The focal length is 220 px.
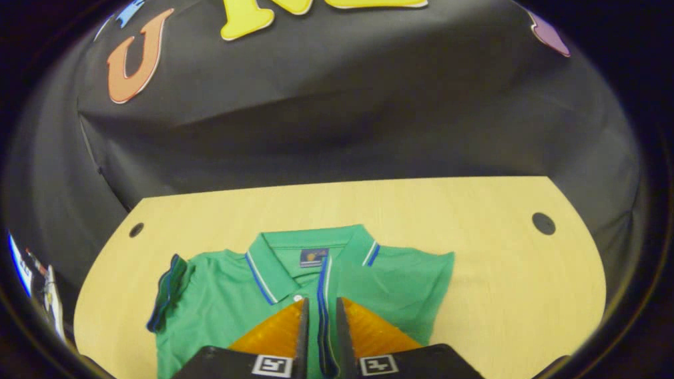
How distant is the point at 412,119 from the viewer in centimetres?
32.2

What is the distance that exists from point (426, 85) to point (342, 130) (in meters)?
0.17

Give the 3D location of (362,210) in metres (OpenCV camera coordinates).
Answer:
(0.039, 0.035, 0.315)

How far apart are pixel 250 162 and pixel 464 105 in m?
0.43

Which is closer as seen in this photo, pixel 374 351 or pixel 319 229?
pixel 374 351

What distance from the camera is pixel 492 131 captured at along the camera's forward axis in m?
0.30

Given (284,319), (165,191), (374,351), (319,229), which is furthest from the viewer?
(165,191)

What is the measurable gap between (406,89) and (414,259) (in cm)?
27.6

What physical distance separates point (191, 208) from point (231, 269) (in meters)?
0.23

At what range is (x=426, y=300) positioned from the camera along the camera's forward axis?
174mm

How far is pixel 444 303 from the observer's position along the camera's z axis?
0.18m

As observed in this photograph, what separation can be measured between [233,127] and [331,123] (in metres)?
0.19

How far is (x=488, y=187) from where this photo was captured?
1.059ft

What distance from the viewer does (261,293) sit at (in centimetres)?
20.1

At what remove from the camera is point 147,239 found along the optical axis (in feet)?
0.99

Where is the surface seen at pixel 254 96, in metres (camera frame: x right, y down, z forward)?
(-0.139, -0.188, 0.320)

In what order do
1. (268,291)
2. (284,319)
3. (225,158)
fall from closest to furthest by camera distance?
(284,319) → (268,291) → (225,158)

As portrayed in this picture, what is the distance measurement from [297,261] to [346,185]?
0.18 metres

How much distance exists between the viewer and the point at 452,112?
0.973ft

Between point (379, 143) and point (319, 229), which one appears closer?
point (319, 229)

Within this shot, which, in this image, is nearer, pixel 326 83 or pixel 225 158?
pixel 326 83

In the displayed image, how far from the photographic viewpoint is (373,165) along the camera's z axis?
1.312 ft

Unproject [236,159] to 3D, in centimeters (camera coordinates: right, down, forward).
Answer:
(-21.5, -7.9, 42.2)
